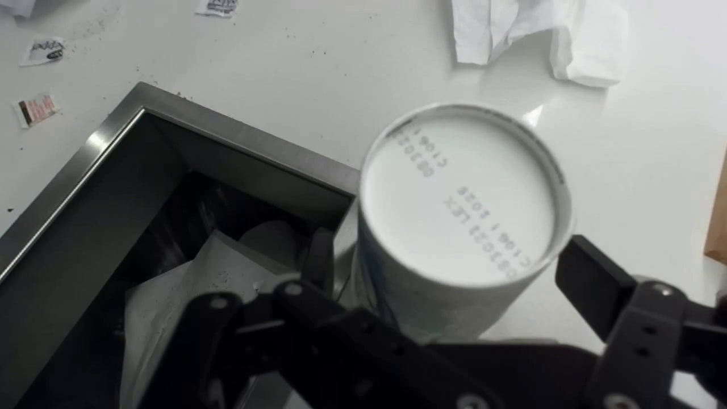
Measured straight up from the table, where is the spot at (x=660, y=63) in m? 0.000m
